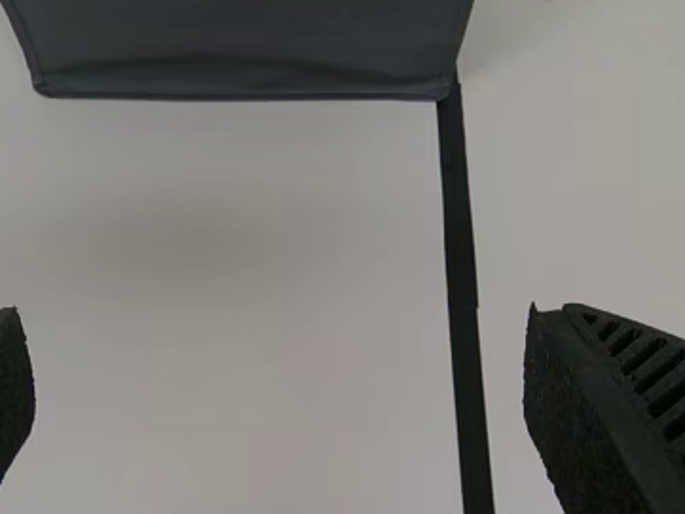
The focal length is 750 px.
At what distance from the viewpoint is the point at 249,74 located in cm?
51.5

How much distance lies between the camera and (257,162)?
0.512 meters

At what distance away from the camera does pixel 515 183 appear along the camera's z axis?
51.7 centimetres

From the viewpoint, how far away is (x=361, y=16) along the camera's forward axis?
469 millimetres

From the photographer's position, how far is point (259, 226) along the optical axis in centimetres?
49.0

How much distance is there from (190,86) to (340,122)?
0.107 metres

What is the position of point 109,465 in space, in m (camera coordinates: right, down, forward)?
(-0.132, 0.118, 0.415)

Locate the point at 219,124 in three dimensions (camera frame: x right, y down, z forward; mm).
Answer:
(-87, -93, 524)

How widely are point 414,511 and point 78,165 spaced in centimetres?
31.2

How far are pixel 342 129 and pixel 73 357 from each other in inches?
9.31

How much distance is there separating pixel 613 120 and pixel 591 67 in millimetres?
50

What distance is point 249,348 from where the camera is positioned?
452 mm

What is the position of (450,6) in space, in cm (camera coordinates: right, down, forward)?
(6.7, -15.6, 47.0)

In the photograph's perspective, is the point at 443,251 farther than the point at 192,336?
Yes

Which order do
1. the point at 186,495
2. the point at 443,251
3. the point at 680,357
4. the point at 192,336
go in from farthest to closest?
the point at 443,251 > the point at 192,336 > the point at 186,495 > the point at 680,357

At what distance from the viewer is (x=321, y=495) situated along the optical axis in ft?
1.360

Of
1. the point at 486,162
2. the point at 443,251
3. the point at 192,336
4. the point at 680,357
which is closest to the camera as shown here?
the point at 680,357

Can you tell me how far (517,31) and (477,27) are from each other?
0.031 metres

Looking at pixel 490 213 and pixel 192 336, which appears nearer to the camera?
pixel 192 336

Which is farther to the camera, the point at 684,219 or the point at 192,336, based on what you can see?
the point at 684,219

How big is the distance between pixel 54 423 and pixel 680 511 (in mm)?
410

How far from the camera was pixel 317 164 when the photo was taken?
0.514 m

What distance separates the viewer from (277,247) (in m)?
0.483
